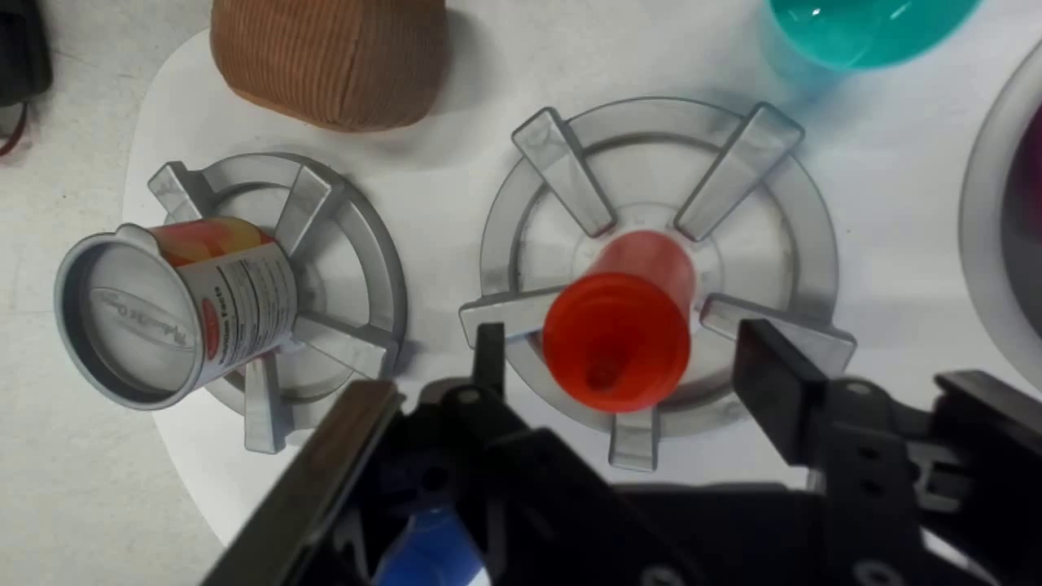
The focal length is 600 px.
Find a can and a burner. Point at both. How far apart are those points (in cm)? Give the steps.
Can: at (175, 294), depth ~ 20.9 cm
Burner: at (620, 159), depth ~ 22.5 cm
Gap in the image plane ~ 16.6 cm
Depth gap = 22.5 - 20.9 = 1.6 cm
Distance = sqrt(gap in the image plane**2 + depth gap**2) = sqrt(16.6**2 + 1.6**2) = 16.7 cm
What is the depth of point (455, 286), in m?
0.26
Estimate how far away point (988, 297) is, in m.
0.21
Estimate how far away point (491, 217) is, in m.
0.24
